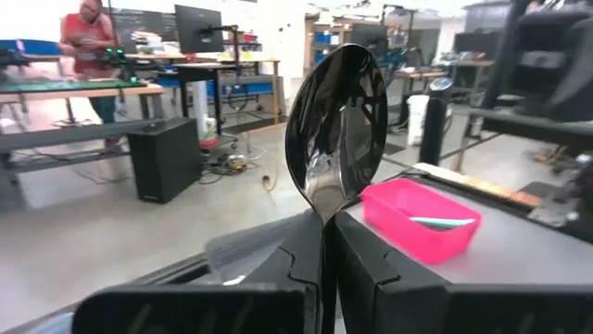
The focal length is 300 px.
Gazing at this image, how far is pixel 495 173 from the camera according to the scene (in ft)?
10.189

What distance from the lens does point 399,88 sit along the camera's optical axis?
16.439 feet

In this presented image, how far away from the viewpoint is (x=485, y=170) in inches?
125.22

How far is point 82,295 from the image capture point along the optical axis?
1509mm

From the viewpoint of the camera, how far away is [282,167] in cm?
318.5

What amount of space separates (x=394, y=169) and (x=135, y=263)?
2465 millimetres

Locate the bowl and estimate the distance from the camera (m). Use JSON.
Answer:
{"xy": [422, 227], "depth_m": 0.471}

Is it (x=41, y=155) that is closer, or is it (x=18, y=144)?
(x=18, y=144)

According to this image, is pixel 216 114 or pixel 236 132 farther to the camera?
pixel 236 132

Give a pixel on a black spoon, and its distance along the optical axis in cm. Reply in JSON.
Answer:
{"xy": [335, 121], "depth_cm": 10.1}

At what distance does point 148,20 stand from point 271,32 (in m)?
1.944

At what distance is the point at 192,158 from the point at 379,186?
7.731 feet

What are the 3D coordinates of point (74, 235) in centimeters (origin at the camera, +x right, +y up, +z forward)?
(-149.7, -43.5, 197.9)

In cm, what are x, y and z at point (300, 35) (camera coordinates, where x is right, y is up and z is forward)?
(2.7, 243.4, 543.8)

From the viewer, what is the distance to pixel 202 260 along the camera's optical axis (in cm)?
45.4

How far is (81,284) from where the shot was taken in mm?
1576

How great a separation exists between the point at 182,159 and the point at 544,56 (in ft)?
8.507

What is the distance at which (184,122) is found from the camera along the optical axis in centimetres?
252.4

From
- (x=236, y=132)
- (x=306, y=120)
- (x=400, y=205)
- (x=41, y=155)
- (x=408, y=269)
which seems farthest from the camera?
(x=236, y=132)
